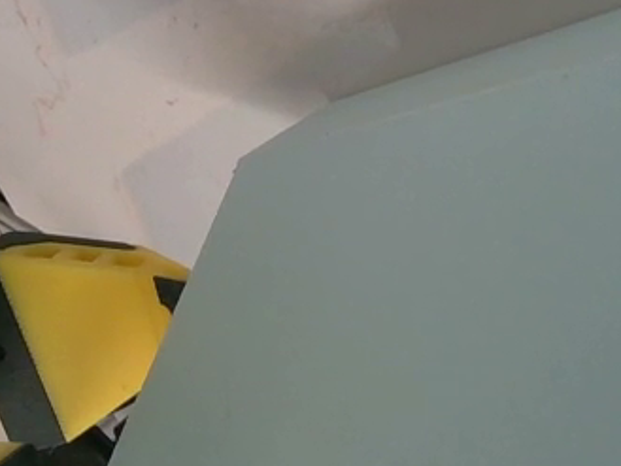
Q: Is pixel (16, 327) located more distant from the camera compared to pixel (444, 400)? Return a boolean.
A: True
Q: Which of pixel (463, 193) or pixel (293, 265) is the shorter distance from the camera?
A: Pixel (463, 193)
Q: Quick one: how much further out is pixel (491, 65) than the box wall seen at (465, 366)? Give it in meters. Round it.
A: 0.05 m
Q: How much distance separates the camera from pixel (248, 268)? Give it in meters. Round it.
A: 0.17 m
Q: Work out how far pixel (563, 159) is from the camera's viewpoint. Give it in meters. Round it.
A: 0.11 m
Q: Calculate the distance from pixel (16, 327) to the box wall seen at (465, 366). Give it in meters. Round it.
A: 0.15 m
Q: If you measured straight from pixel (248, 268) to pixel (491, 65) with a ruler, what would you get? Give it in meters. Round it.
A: 0.07 m
